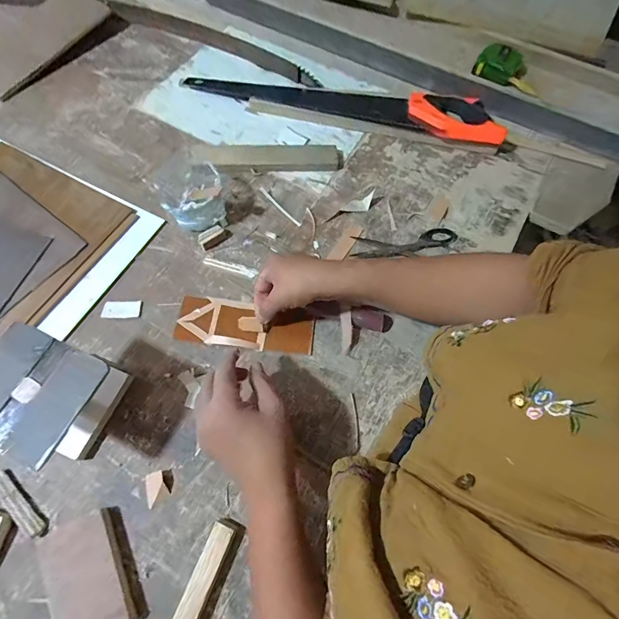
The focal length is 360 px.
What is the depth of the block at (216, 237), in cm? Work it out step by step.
Edge pixels: (201, 247), (229, 230)
Real size ≈ 4.7 cm
Size in pixels = √((229 - 201)² + (247 - 230)²) = 33 px
Depth = focal length × real size / size in pixels = 360 × 4.7 / 33 = 51.3 cm
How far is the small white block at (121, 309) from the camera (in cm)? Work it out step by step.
Edge pixels: (101, 310), (141, 309)
Real size ≈ 5.3 cm
Size in pixels = √((141 - 101)² + (310 - 309)²) = 40 px
Depth = focal length × real size / size in pixels = 360 × 5.3 / 40 = 47.7 cm
